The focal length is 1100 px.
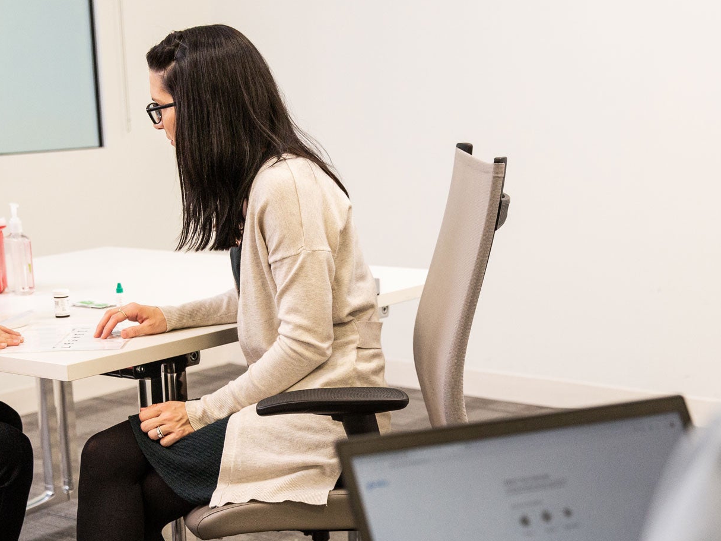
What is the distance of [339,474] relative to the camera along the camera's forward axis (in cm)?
179

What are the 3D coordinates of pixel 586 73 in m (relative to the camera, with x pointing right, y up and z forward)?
(0.79, 0.69, 3.86)

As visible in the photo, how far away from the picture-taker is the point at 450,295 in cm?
183

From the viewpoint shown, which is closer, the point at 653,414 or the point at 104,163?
the point at 653,414

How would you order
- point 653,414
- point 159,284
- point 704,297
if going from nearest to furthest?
point 653,414, point 159,284, point 704,297

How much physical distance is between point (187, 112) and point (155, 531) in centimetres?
73

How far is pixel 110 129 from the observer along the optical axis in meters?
4.51

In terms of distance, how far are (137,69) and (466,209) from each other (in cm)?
304

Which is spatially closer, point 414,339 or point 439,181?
point 414,339

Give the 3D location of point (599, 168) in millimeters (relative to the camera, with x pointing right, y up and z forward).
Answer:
(844, 359, 3883)

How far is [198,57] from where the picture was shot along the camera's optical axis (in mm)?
1941

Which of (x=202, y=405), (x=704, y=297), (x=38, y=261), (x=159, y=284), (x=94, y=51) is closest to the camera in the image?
(x=202, y=405)

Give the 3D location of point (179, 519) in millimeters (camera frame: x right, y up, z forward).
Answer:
(-341, -470, 2068)

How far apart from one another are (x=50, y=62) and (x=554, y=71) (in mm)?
1926

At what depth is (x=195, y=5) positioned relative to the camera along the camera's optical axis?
4812mm

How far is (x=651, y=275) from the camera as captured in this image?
384cm

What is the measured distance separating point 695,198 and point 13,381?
2579 mm

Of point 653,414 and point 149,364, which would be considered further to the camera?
point 149,364

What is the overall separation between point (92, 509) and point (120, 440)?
0.12 metres

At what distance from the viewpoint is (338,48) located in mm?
4512

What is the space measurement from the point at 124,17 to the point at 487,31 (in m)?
1.50

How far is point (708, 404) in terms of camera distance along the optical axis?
3756mm

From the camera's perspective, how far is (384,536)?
0.81m
